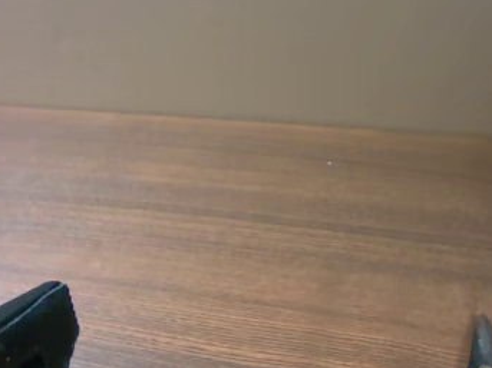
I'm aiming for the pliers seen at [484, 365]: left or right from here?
right

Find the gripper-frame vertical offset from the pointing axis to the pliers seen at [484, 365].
Down by 175 millimeters.

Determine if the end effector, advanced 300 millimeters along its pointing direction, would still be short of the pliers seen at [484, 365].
No.

